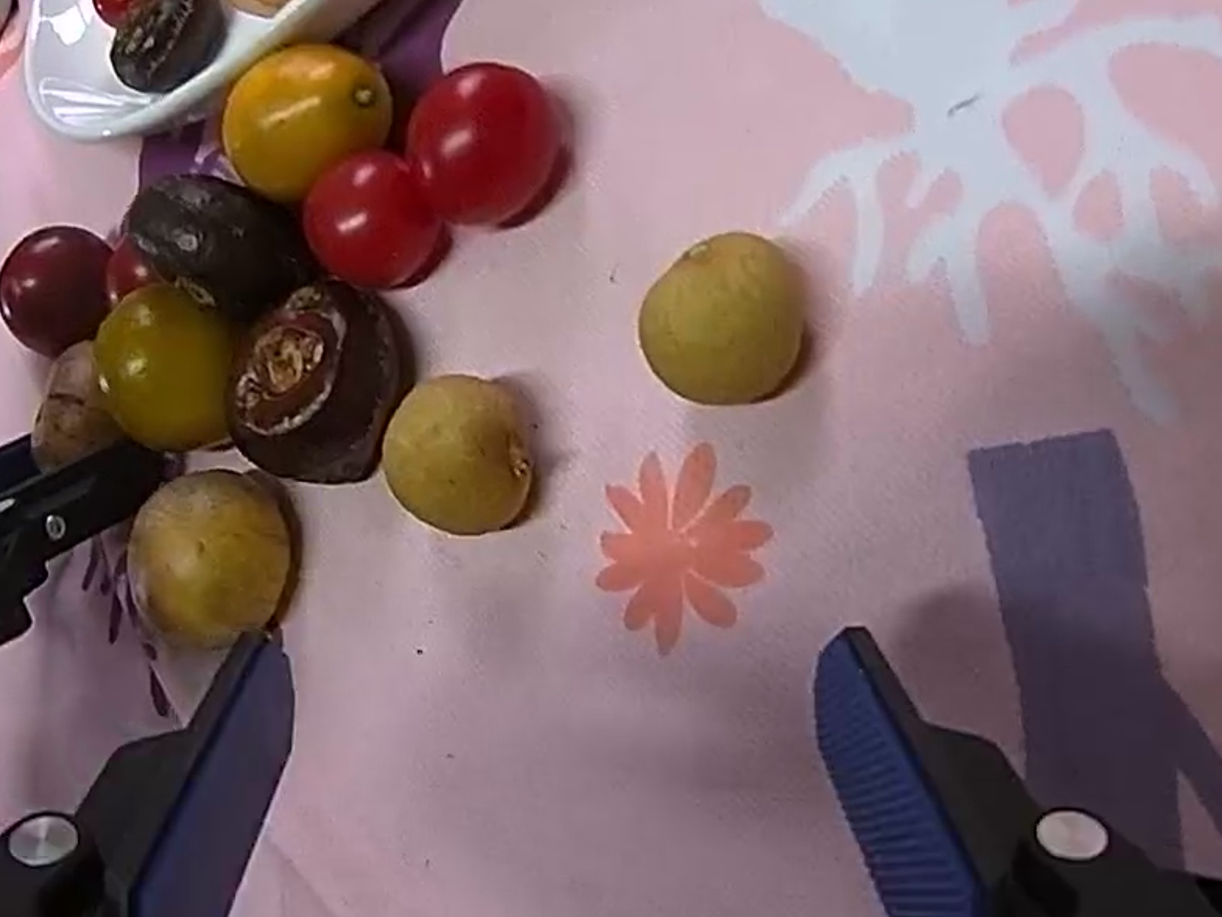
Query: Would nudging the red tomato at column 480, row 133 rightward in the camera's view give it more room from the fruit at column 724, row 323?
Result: No
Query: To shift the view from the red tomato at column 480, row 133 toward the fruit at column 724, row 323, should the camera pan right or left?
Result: Right
